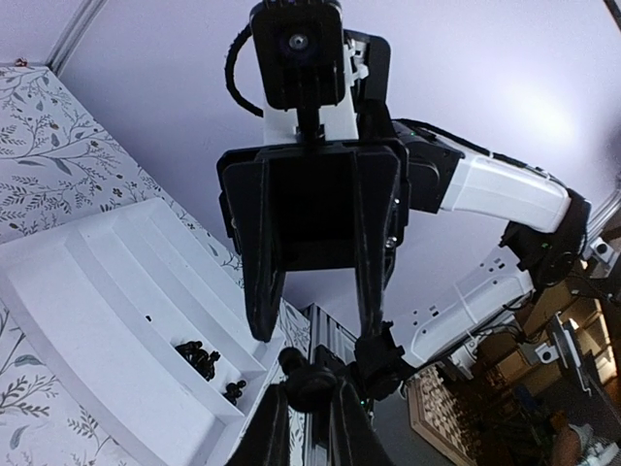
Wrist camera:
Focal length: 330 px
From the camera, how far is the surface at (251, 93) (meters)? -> About 0.509 m.
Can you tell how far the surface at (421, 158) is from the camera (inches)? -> About 9.3 in.
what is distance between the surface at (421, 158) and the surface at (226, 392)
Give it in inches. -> About 12.2 in.
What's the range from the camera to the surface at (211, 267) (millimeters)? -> About 437 mm.
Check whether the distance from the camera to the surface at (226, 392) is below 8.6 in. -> No.
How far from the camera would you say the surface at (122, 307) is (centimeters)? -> About 28.7 cm.
